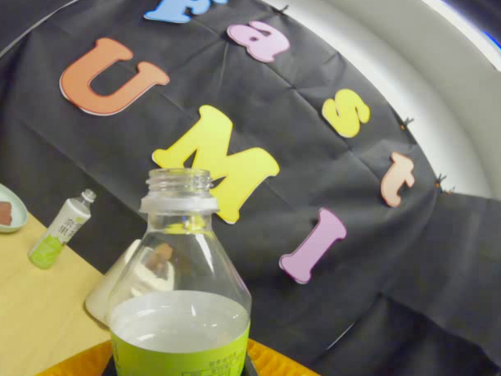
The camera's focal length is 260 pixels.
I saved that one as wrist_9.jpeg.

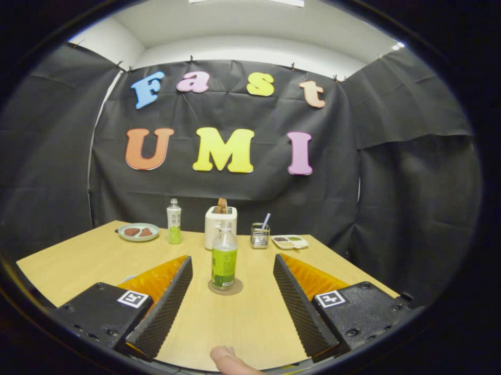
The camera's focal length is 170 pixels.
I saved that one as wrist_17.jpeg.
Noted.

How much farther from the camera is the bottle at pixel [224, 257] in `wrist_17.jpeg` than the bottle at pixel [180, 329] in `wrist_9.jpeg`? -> 0.283 metres
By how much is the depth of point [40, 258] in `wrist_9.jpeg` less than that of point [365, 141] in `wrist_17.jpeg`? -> 0.462 metres
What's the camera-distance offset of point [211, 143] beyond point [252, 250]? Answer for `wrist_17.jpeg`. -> 0.266 metres
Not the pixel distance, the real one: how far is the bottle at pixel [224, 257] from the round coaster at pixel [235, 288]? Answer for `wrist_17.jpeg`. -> 0.137 metres
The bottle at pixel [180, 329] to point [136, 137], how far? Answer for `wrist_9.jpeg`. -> 0.763 metres
